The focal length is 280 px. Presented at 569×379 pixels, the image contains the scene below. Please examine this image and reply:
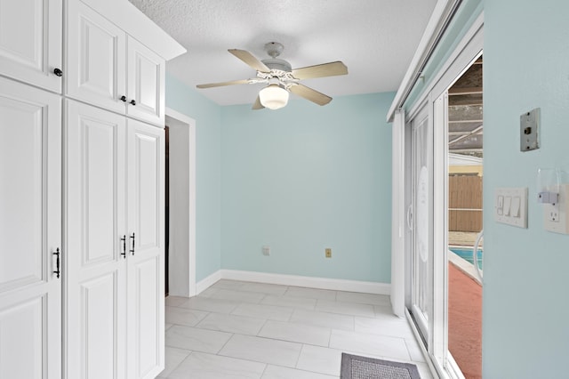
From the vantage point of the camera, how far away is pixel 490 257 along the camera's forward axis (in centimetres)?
112

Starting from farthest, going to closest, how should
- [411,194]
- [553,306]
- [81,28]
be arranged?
[411,194], [81,28], [553,306]

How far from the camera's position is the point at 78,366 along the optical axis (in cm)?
133

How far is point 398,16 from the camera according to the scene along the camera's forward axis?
2.03m

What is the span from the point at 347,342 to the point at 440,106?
2.07m

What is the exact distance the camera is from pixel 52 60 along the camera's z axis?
1211 mm

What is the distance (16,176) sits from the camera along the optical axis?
110 centimetres

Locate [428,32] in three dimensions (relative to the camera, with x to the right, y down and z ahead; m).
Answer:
(0.78, -0.85, 1.51)

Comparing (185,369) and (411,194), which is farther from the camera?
(411,194)

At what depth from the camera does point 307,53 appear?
2.56 metres

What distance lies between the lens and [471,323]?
90.7 inches

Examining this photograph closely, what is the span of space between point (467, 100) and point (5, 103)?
2.50m

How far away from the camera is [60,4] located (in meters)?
1.23

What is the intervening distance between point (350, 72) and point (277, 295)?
2.76 metres

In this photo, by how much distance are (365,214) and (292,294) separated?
1.40 m

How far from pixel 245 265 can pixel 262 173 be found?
4.52 ft

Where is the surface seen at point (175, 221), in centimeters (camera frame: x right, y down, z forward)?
(-138, 41, 352)

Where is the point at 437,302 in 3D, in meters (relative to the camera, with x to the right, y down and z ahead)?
(1.08, 0.80, 1.96)

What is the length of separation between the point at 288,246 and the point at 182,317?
1592 millimetres

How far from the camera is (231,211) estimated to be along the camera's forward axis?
4.15 meters

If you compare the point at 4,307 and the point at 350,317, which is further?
the point at 350,317

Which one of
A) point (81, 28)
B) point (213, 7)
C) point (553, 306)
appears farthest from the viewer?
point (213, 7)
